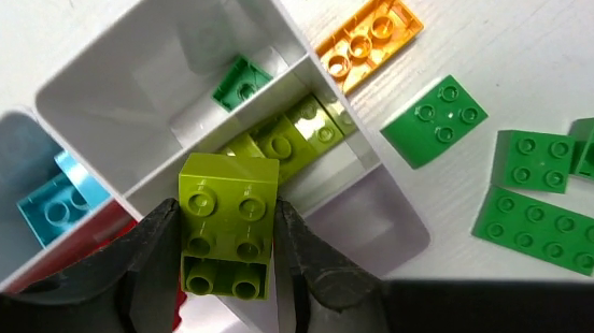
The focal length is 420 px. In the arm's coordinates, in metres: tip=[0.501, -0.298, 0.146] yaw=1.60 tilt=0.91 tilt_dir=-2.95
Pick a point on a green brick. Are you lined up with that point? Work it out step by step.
Green brick: at (549, 233)
Spot straight below the gripper: (228, 210)
Error right in the image ≈ 0.155 m
Error up in the image ≈ -0.022 m
Image right, in the arm's axes = (cos(yaw), sin(yaw)) = (cos(1.60), sin(1.60)) = (-0.029, 1.000)
Image up, in the arm's axes = (-sin(yaw), cos(yaw)) = (-1.000, -0.029)
Move = error right × image right + error up × image up = 0.155 × (-0.029, 1.000) + (-0.022) × (-1.000, -0.029) = (0.018, 0.156) m
Goal = tip + move = (0.501, -0.298) + (0.018, 0.156) = (0.519, -0.142) m
Length of the move = √(0.018² + 0.156²) = 0.157 m
Lined up (within 0.02 m)? 0.157 ≥ 0.02, so no
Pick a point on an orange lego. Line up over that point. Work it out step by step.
Orange lego: at (384, 25)
Spot straight below the gripper: (228, 210)
Error right in the image ≈ 0.065 m
Error up in the image ≈ 0.098 m
Image right, in the arm's axes = (cos(yaw), sin(yaw)) = (cos(1.60), sin(1.60)) = (-0.029, 1.000)
Image up, in the arm's axes = (-sin(yaw), cos(yaw)) = (-1.000, -0.029)
Move = error right × image right + error up × image up = 0.065 × (-0.029, 1.000) + 0.098 × (-1.000, -0.029) = (-0.100, 0.062) m
Goal = tip + move = (0.501, -0.298) + (-0.100, 0.062) = (0.401, -0.236) m
Length of the move = √((-0.100)² + 0.062²) = 0.118 m
Already lined up (within 0.02 m)? 0.118 ≥ 0.02, so no
